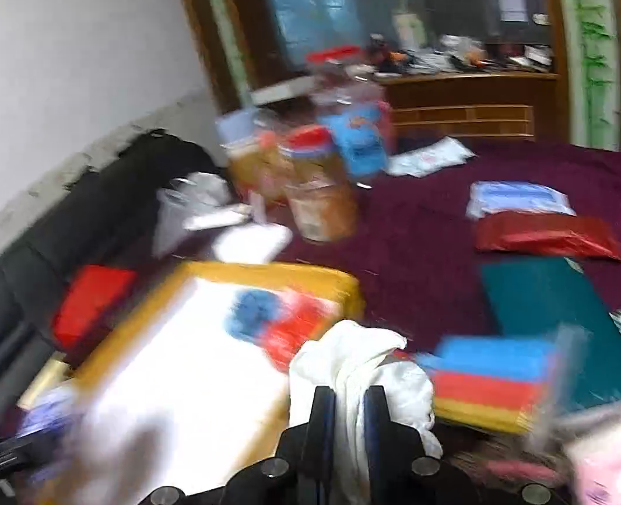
How distant is pixel 129,262 from the crumpled white cloth located at 360,371?
Answer:
~48.8 inches
How far off is pixel 129,262 from whoever took this picture?
Answer:
~45.9 inches
Find the distance between pixel 170,182 and pixel 295,11.
Answer:
~37.0 inches
I'd like the distance from the camera to pixel 295,11.
Answer:
~53.7 inches
For this image, determine the depth of the crumpled white cloth located at 360,371.
Answer:
~4.8 inches
